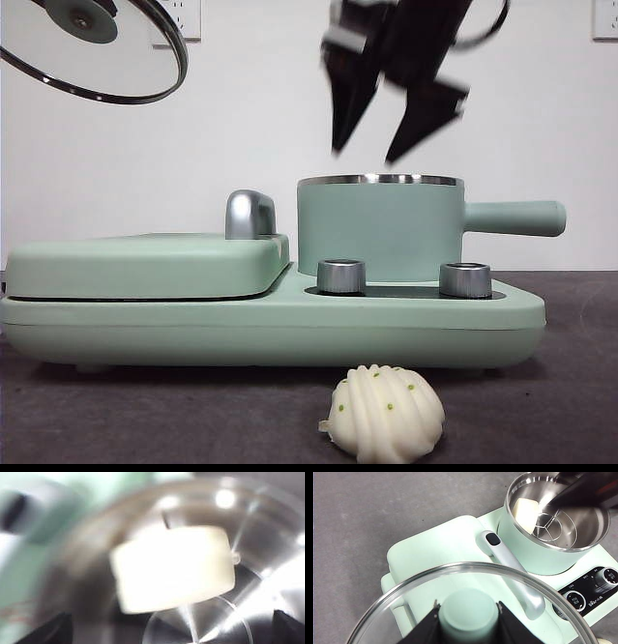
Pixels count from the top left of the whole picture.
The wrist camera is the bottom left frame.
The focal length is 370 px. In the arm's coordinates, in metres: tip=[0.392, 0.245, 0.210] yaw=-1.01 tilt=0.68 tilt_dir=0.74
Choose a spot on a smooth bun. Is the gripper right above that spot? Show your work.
Smooth bun: at (173, 568)
Where the gripper would land: (193, 634)
Offset right in the picture ≈ -0.005 m
Offset up in the picture ≈ 0.027 m
Picture right, in the arm's axes = (cos(yaw), sin(yaw)) = (cos(-1.01), sin(-1.01)) = (0.532, -0.847)
Picture up, in the arm's axes = (-sin(yaw), cos(yaw)) = (0.847, 0.532)
Move = offset right · picture right + offset up · picture up = -0.005 · (0.532, -0.847) + 0.027 · (0.847, 0.532) = (0.020, 0.019) m
New position = tip + move = (0.392, 0.245) + (0.020, 0.019) = (0.412, 0.264) m
Distance to move = √(0.020² + 0.019²) = 0.028 m
Lined up (within 0.02 m)? 0.028 ≥ 0.02, so no
